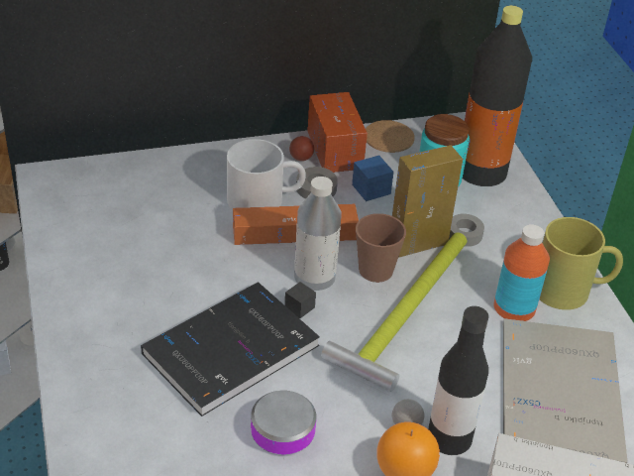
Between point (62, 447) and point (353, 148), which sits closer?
point (62, 447)

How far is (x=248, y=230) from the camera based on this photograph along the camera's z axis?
1.683m

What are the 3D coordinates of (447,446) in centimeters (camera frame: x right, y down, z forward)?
(16.8, 27.0, 141.0)

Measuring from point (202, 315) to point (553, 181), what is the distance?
1.913 m

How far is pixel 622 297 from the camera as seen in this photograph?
7.533 feet

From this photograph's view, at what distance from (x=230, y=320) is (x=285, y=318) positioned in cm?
7.9

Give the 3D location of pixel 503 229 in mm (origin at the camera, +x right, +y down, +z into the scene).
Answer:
(302, -14, 1763)

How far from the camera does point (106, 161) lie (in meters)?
1.839

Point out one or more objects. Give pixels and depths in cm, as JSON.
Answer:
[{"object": "ball", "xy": [408, 412], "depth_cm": 141.9}]

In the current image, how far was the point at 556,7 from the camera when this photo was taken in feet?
13.187

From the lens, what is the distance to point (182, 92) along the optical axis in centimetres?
189.7

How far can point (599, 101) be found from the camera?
11.720ft

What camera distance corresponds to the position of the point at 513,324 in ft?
5.218

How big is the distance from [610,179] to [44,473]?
1.851 metres

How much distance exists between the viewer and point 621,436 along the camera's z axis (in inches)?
56.95

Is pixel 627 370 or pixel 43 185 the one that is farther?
pixel 43 185

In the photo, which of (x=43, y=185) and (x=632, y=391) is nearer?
(x=632, y=391)

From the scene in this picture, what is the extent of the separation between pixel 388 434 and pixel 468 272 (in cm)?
40.2
